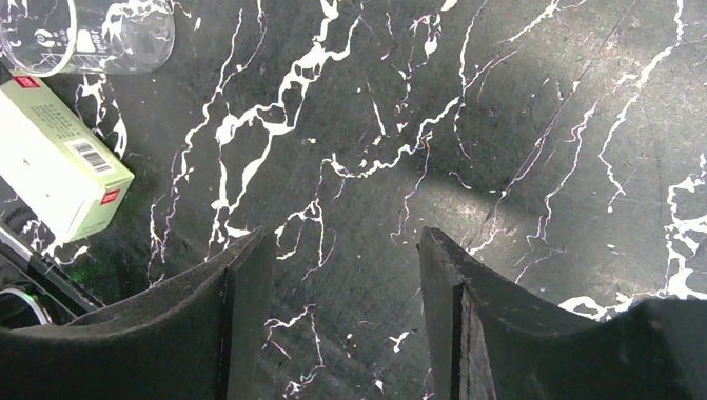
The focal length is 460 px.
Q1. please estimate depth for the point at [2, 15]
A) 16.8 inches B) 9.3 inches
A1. B)

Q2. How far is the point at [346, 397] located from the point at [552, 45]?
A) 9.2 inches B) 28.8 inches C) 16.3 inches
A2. A)

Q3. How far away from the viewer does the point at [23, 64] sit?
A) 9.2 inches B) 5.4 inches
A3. A)

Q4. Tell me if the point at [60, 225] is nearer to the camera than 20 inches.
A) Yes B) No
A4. A)

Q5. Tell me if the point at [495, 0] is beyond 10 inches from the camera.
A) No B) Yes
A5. A)

